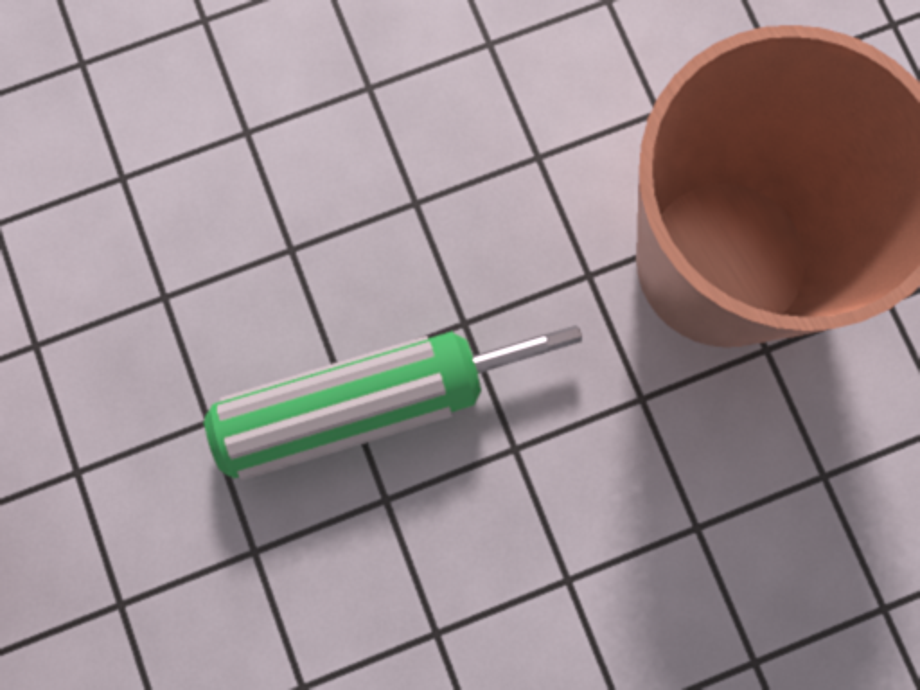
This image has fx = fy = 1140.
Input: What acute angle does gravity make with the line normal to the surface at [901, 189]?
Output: About 81°
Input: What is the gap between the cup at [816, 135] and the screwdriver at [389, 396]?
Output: About 0.02 meters
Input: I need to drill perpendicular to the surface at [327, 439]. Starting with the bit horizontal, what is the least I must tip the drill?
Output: About 38°
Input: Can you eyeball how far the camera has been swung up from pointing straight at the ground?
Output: About 11°
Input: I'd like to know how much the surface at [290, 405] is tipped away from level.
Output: About 7°
